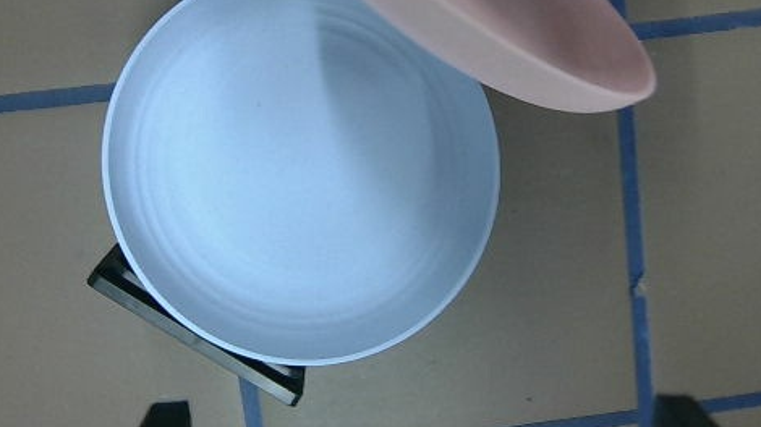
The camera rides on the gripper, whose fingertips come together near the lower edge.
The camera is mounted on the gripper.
1. Horizontal and vertical move so the jaws point at the plate at pixel x=300, y=169? In mm, please.
Left: 45 mm, up: 18 mm
2. How far does the camera sit from the plate at pixel x=300, y=169? In mm, please.
About 408 mm
